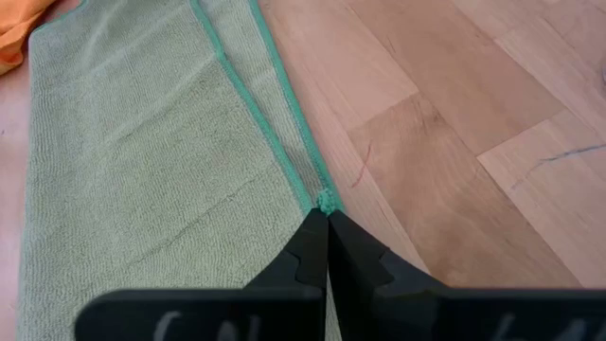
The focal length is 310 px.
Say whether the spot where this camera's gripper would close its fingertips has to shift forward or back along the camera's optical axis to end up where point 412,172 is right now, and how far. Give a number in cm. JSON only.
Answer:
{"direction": "forward", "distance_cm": 4.8}

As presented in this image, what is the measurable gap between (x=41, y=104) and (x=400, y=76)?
32.2 cm

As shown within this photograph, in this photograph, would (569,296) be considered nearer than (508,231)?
Yes

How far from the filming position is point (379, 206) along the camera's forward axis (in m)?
0.16

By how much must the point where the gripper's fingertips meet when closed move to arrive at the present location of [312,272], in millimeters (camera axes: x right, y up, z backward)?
(-9, -3, 45)

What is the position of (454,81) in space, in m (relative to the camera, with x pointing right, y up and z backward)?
(0.081, 0.048, -0.167)

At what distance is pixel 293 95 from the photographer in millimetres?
198

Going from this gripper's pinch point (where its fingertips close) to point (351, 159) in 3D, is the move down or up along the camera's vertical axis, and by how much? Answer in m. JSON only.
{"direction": "up", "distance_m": 0.024}

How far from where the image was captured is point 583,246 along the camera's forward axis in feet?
0.41

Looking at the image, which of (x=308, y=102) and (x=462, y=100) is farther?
(x=308, y=102)

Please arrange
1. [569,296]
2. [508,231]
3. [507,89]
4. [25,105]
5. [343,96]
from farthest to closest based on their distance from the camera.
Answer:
[25,105] > [343,96] > [507,89] > [508,231] > [569,296]

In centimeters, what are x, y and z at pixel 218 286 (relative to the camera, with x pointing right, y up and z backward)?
(-4.7, -6.3, -16.8)

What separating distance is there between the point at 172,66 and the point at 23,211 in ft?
0.55

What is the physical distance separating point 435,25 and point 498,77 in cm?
5.1

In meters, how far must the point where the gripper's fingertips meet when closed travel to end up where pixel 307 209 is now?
0.06

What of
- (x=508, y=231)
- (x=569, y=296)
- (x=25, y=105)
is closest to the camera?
(x=569, y=296)

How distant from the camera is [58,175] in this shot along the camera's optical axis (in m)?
0.25

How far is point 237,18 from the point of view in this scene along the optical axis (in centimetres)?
24.5

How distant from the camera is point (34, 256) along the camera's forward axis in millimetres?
223

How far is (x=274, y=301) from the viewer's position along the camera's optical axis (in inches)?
1.41

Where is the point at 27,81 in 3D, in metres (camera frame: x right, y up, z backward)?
(-0.285, 0.091, -0.318)

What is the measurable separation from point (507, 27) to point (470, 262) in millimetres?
129

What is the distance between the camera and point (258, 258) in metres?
0.17

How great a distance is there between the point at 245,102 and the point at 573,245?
0.612 feet

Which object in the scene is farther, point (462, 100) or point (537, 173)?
point (462, 100)

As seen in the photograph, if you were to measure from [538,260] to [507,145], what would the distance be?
53 mm

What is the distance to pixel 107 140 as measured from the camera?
0.24 meters
